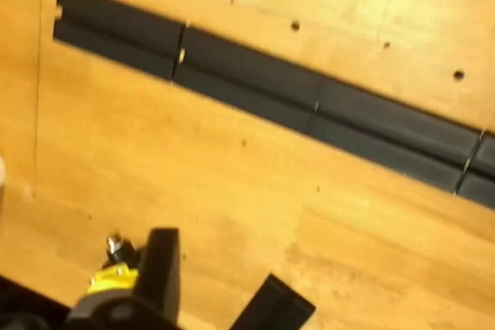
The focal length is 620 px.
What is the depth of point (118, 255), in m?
0.773
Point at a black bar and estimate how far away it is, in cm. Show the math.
Pixel: (199, 80)
Endpoints: (175, 71), (308, 122)
Size in the image = sqrt((308 - 175)^2 + (122 - 71)^2) = 142 px
Physical size: about 15.5 cm
Depth = focal length * physical size / size in the image = 620 * 15.5 / 142 = 67.7 cm
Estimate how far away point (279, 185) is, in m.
0.678
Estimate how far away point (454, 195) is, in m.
0.605
